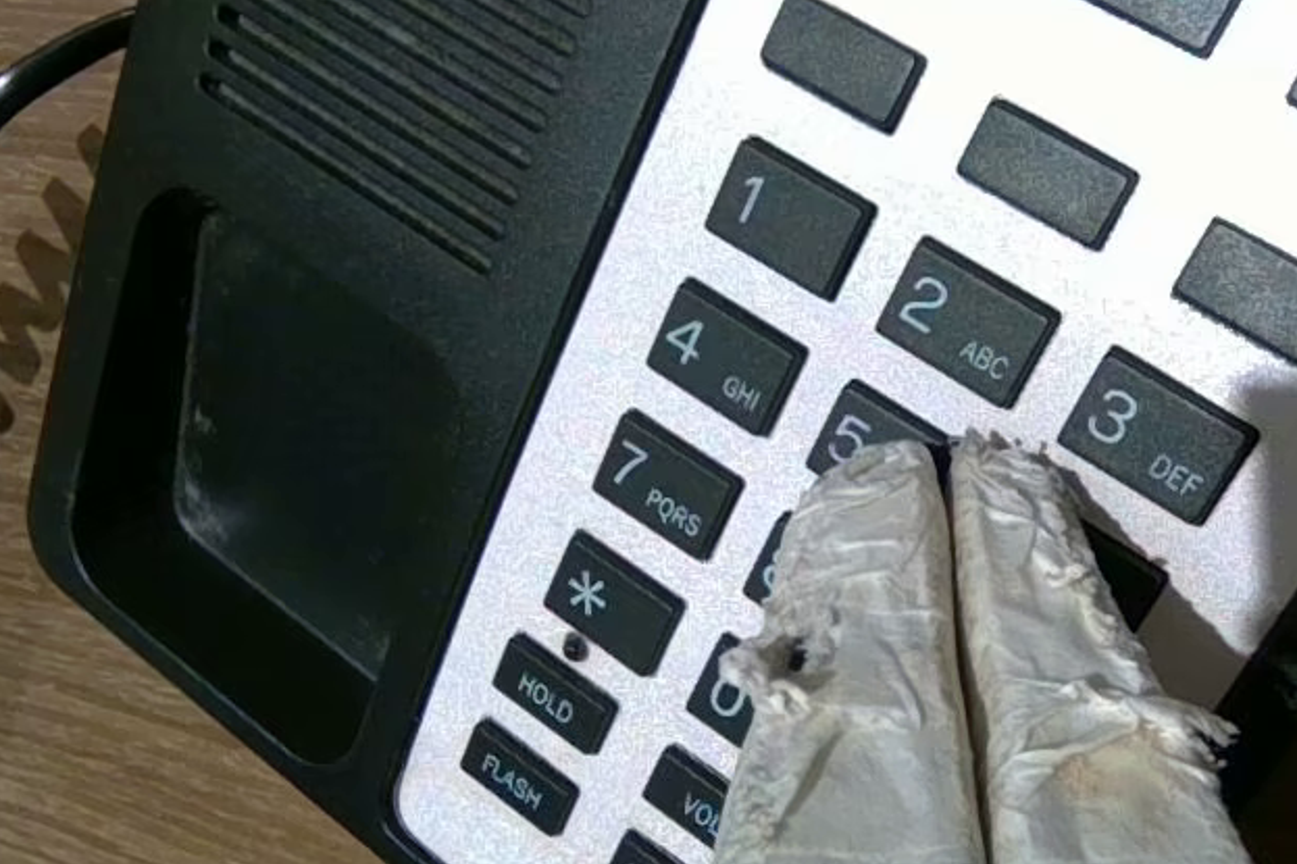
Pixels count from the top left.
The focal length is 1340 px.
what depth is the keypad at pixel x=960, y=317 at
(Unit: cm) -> around 12.0 centimetres
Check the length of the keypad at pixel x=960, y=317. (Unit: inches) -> around 0.6 inches
